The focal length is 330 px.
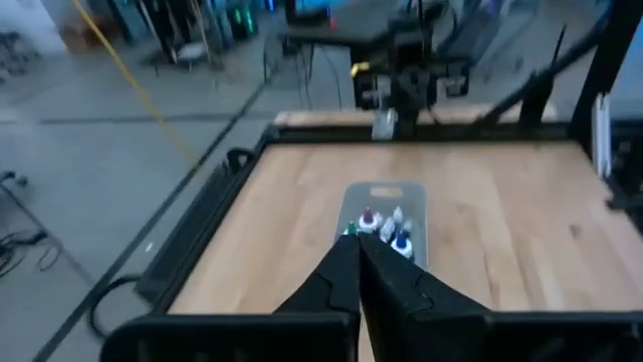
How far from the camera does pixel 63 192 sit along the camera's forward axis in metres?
2.404

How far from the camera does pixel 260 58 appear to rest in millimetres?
4210

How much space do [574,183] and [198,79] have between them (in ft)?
13.451

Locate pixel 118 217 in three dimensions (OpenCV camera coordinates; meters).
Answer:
(-1.317, 0.210, 2.064)

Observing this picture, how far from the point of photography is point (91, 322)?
1488 millimetres

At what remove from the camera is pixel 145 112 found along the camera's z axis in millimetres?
3379

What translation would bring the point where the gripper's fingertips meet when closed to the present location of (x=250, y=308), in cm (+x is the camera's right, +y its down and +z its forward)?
(-12.6, 17.5, 40.1)

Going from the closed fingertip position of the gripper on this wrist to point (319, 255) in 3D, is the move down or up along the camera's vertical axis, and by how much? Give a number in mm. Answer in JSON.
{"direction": "down", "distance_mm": 105}

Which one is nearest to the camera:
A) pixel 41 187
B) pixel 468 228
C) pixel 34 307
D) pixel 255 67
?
pixel 468 228

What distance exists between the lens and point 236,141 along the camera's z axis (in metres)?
2.675

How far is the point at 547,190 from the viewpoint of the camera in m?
0.611

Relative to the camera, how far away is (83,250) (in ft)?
6.132

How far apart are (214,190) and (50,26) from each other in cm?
628.8

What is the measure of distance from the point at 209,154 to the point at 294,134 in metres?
1.863

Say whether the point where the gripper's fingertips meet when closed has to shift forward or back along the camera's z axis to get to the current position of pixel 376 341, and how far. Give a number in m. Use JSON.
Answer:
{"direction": "back", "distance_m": 0.026}

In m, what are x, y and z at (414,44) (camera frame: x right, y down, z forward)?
(0.146, -0.227, 0.525)

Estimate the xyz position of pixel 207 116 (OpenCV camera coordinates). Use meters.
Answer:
(-1.107, -0.652, 3.084)

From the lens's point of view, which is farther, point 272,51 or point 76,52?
point 76,52

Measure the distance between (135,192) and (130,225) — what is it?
36.3cm

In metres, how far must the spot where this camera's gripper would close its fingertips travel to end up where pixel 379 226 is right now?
0.377

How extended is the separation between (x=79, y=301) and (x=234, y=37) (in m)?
4.176

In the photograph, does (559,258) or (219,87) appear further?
(219,87)

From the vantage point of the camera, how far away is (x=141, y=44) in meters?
5.486

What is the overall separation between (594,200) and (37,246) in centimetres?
264.4

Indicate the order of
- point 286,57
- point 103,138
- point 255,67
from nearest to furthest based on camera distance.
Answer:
point 103,138 → point 286,57 → point 255,67

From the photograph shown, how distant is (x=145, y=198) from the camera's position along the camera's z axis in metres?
2.190
